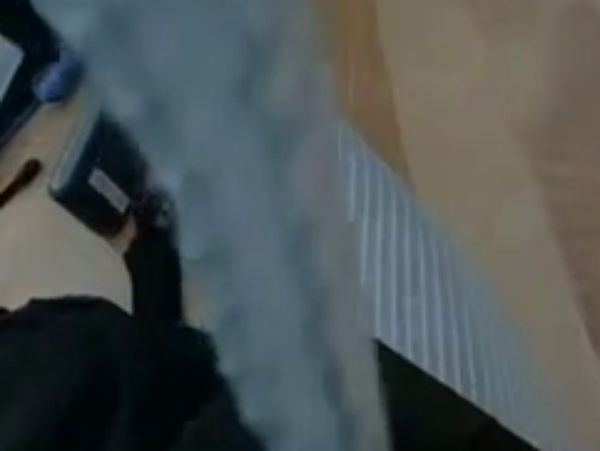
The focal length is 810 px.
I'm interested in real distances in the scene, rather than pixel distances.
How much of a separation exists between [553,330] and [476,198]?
0.065 metres

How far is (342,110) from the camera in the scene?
1.229ft

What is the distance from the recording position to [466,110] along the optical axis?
33.0cm

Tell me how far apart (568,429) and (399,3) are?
240 mm

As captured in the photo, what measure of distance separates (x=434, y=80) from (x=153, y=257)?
146mm

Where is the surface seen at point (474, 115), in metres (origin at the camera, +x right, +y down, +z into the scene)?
(0.068, -0.043, 0.326)

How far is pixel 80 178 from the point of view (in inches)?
15.45

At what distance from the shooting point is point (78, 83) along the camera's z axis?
1.830 feet

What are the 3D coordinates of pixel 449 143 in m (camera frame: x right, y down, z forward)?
(0.058, -0.032, 0.325)

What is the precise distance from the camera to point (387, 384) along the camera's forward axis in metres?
0.084

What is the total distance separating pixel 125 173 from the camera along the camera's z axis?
41.3cm

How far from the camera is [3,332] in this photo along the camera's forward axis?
33.0 centimetres

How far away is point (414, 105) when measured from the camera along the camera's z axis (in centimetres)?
35.0

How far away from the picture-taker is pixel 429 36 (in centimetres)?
37.4

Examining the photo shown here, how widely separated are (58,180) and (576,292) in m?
0.250

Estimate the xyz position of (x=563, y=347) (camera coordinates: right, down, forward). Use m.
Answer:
(0.077, 0.036, 0.246)
